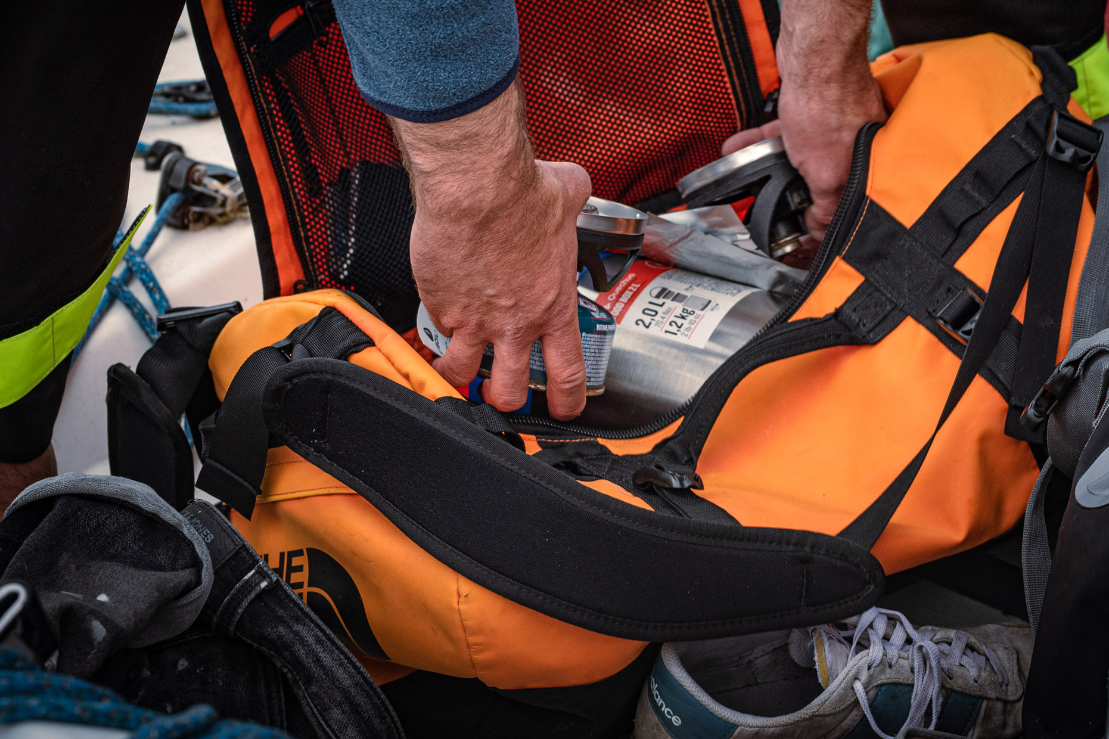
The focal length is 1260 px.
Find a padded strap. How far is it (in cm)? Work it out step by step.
Pixel: (555, 520)
Edge pixels: (264, 413), (850, 614)
Apparent size = √((850 - 264)² + (614 - 413)²) = 620 px
Actual size ≈ 33.2 cm
Distance = focal length × actual size / apparent size = 1260 × 33.2 / 620 = 67.5 cm
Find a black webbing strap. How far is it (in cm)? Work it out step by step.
Pixel: (1009, 276)
Edge pixels: (871, 544), (1099, 133)
Apparent size = √((1099 - 871)² + (544 - 133)²) = 470 px
Actual size ≈ 30.1 cm
Distance = focal length × actual size / apparent size = 1260 × 30.1 / 470 = 80.7 cm
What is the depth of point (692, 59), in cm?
101.4
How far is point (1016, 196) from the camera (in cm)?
83.5
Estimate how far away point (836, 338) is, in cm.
80.9
